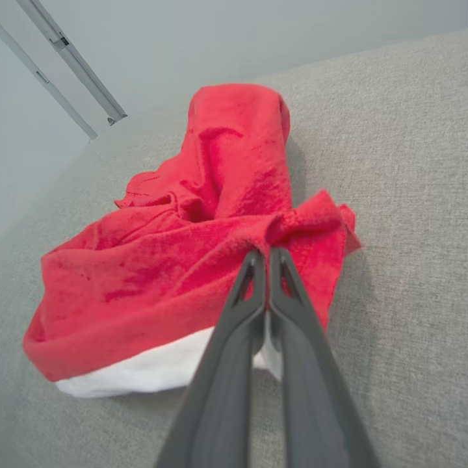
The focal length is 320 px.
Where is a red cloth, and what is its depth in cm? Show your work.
Location: (179, 260)
Edge pixels: (86, 396), (290, 179)
Apparent size = √((290 - 86)² + (396 - 179)²) = 298 px
Actual size ≈ 15.8 cm
Distance = focal length × actual size / apparent size = 320 × 15.8 / 298 = 17.0 cm
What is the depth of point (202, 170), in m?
0.20
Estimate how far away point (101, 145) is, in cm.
50.8
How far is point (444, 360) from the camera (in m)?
0.13
